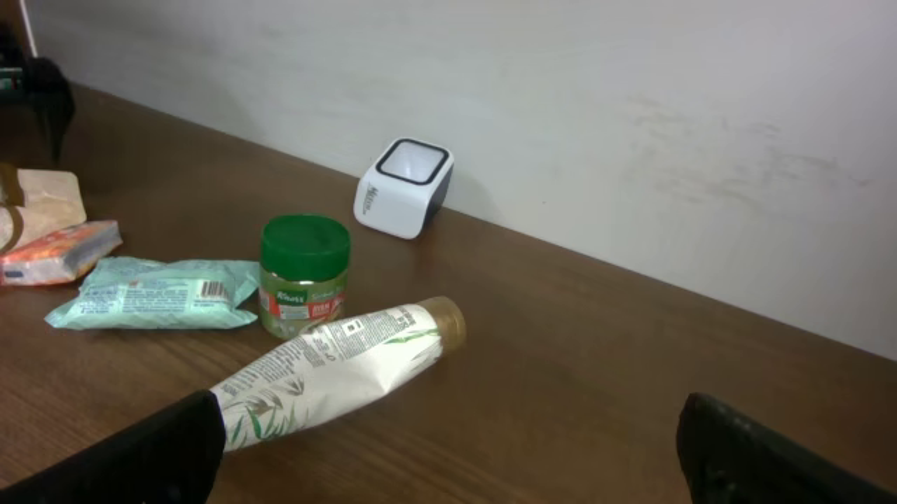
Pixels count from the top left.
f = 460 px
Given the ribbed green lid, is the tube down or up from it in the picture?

down

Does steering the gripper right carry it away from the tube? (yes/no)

yes

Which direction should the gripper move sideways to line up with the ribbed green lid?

left

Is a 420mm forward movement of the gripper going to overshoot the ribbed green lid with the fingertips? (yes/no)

yes

